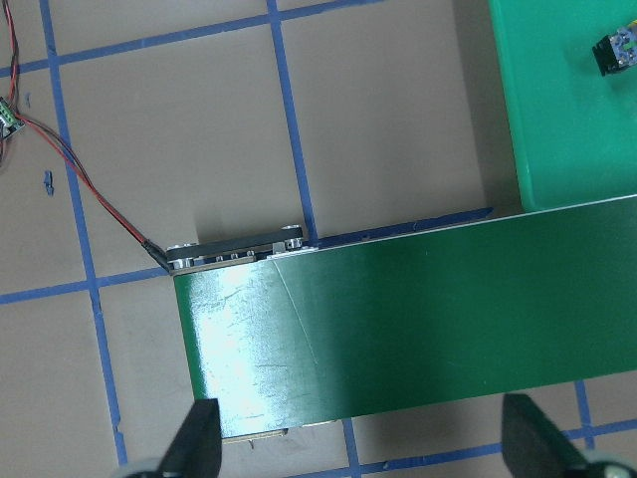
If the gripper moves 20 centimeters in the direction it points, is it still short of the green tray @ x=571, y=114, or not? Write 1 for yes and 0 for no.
1

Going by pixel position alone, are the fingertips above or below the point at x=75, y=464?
The fingertips appear above the point at x=75, y=464 in the shot.

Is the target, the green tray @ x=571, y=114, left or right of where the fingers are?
Hmm, right.

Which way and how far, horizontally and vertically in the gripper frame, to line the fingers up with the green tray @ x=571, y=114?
It's 24.1 centimeters to the right and 15.1 centimeters up.

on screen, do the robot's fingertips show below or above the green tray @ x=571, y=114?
The robot's fingertips appear below the green tray @ x=571, y=114 in the camera image.

